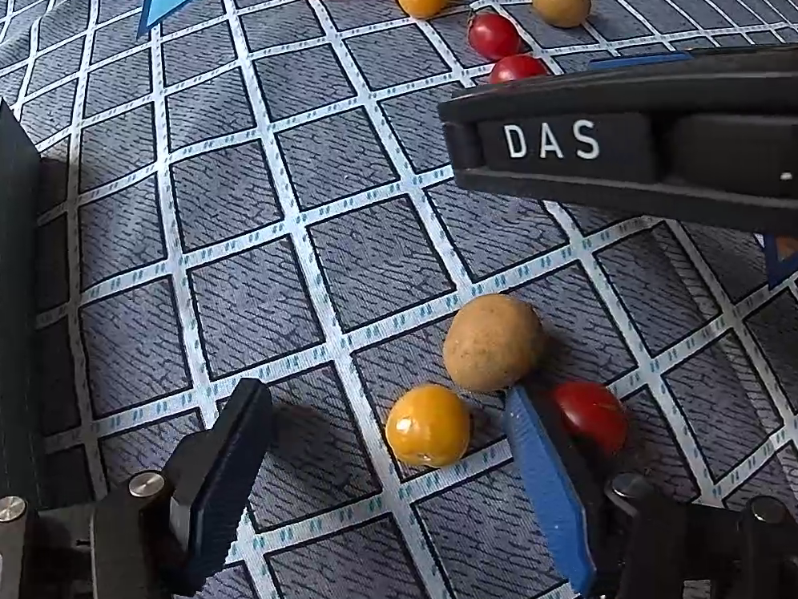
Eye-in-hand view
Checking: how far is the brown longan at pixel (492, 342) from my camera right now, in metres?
That's 0.113m.
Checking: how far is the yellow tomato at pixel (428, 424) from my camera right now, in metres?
That's 0.107m.
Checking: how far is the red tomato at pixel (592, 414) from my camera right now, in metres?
That's 0.095m.
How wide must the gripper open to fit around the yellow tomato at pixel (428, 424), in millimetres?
21mm, roughly.
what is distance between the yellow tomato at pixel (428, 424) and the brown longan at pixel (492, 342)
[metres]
It comes to 0.024m.
